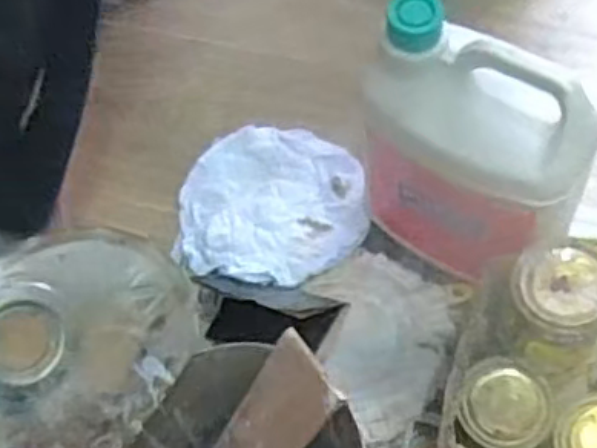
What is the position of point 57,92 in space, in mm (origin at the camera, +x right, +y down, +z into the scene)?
(-170, -92, 653)

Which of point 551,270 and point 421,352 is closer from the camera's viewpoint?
point 551,270

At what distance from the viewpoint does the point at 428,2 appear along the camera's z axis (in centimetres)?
64.6

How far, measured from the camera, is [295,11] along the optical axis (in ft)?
3.310

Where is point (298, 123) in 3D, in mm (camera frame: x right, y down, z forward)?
(0, -99, 904)

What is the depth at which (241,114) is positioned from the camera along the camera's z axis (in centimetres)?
92.3

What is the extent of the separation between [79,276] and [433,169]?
0.294 metres

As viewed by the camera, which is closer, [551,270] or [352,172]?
[551,270]

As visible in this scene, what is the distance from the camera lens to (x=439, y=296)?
789 mm

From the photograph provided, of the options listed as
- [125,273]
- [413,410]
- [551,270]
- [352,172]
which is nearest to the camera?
[125,273]

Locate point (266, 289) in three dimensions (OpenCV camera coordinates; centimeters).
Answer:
(-2.8, 5.7, 78.4)

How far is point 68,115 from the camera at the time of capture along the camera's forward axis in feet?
2.194

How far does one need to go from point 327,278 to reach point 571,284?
0.245 meters

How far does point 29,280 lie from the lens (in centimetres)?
49.3

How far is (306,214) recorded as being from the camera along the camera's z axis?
0.845m

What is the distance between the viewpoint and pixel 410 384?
0.752m

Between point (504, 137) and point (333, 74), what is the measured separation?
0.329 metres

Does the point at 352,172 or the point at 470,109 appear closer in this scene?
the point at 470,109

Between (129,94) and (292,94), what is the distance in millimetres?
167

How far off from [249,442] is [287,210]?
281mm

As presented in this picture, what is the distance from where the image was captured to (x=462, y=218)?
0.704 meters

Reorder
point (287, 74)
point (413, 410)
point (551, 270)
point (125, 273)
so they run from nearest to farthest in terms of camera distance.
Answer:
point (125, 273)
point (551, 270)
point (413, 410)
point (287, 74)

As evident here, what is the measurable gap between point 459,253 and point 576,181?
126mm
